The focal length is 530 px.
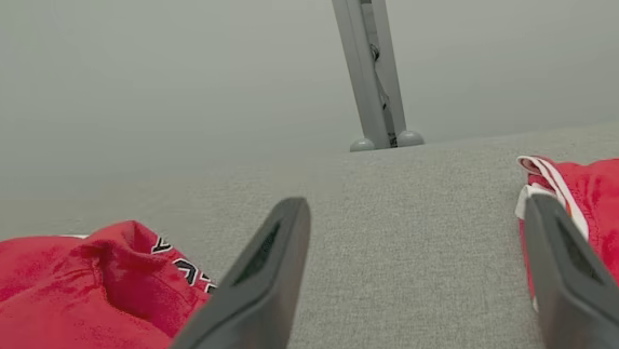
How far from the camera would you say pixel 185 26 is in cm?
74.6

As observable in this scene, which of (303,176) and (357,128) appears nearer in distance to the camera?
(303,176)

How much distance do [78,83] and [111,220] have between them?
0.422 metres

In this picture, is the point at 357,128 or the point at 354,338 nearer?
the point at 354,338

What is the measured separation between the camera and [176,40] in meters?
0.759

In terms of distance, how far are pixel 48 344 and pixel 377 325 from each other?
5.97 inches

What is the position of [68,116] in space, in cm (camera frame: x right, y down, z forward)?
(-34.5, -8.6, 85.1)

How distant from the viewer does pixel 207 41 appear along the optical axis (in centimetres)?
75.0

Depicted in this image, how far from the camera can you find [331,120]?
77.7 cm

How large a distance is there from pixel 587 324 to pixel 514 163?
13.95 inches

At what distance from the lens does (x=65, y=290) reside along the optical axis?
28.1cm

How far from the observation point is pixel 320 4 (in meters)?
0.696

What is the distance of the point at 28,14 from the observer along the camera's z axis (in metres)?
0.780

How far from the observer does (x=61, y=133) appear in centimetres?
87.0

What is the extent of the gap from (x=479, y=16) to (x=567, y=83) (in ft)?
0.515

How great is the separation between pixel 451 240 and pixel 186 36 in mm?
541

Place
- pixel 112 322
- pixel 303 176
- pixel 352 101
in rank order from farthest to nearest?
pixel 352 101
pixel 303 176
pixel 112 322

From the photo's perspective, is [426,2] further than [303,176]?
Yes

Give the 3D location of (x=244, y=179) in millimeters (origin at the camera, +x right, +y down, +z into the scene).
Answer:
(-55, 5, 488)

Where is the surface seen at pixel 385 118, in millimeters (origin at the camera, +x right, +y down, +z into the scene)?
(111, -82, 777)

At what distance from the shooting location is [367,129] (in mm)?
779

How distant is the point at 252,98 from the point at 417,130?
241 millimetres

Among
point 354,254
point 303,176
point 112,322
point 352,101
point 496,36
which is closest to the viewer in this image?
point 112,322
